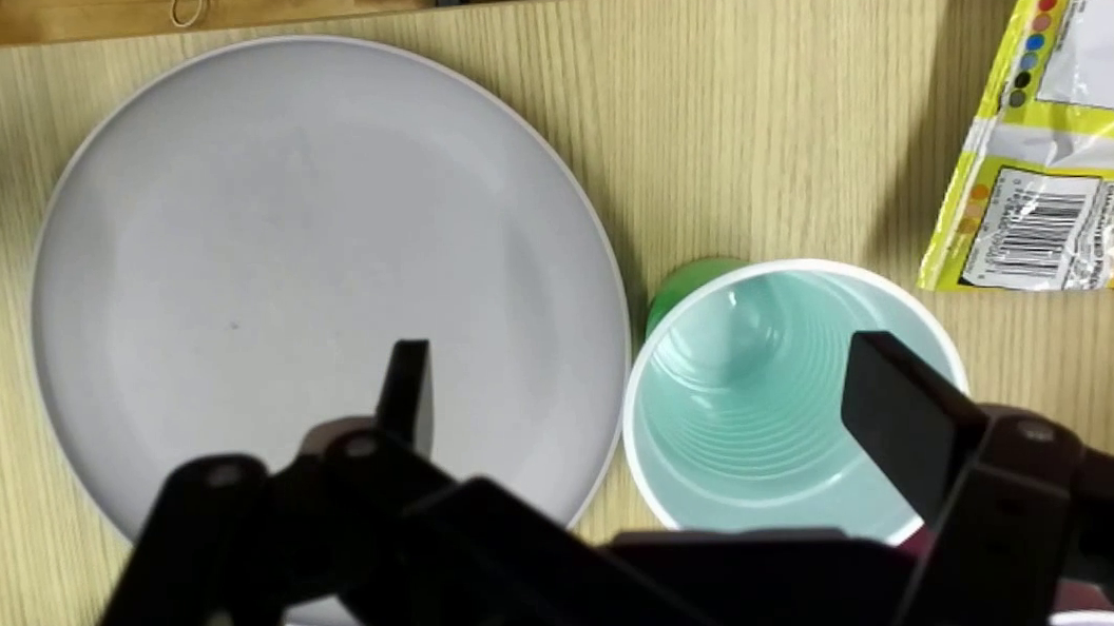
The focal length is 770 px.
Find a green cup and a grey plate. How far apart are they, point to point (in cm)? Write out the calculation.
Green cup: pixel (750, 384), depth: about 32.3 cm
Grey plate: pixel (319, 226), depth: about 33.4 cm
Difference in the image plane: about 19.5 cm
Depth difference = 33.4 - 32.3 = 1.1 cm
Total distance = sqrt(difference in the image plane^2 + depth difference^2) = sqrt(19.5^2 + 1.1^2) = 19.5 cm
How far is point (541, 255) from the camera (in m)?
0.323
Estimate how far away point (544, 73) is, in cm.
31.6
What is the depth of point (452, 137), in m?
0.318
